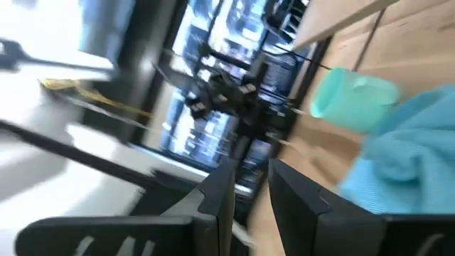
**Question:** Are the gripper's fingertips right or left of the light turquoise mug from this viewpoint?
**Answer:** left

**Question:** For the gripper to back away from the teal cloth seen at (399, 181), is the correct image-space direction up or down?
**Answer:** up

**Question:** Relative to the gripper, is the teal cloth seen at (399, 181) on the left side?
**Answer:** no

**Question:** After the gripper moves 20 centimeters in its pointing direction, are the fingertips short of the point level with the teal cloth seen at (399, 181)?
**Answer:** no

